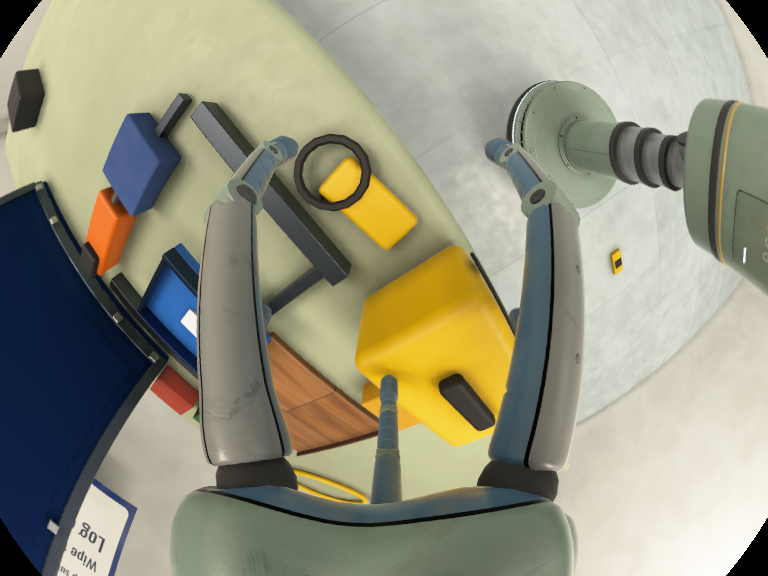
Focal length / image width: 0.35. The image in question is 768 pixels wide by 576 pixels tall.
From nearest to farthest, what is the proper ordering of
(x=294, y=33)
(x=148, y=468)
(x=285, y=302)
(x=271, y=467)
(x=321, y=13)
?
(x=271, y=467) < (x=294, y=33) < (x=285, y=302) < (x=321, y=13) < (x=148, y=468)

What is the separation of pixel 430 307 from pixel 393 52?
0.980m

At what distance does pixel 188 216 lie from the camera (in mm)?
283

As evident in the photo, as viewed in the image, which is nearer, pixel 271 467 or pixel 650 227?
pixel 271 467

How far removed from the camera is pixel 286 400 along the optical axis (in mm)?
431

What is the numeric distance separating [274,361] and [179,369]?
0.282 meters

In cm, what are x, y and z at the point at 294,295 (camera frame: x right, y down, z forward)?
(-10.9, 0.9, 31.7)

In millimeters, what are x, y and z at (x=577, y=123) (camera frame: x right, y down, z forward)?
(565, -480, 539)

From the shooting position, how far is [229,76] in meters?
0.199

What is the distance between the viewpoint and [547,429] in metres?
0.033

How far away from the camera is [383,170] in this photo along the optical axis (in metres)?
0.260

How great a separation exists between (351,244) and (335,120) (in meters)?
0.139

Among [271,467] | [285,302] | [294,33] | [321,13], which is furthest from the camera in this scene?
[321,13]

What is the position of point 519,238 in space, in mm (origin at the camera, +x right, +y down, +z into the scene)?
(580, -212, 1042)

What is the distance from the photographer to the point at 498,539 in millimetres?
18

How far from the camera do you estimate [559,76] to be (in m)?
0.676

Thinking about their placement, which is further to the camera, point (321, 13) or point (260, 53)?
point (321, 13)

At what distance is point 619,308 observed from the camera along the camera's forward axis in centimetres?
120.7

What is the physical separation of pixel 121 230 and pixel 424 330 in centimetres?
43.6

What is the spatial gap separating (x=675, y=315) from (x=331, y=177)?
8.528ft

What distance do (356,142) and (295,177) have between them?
0.069m

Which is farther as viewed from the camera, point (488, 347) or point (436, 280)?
point (436, 280)

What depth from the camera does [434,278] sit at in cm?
25.4
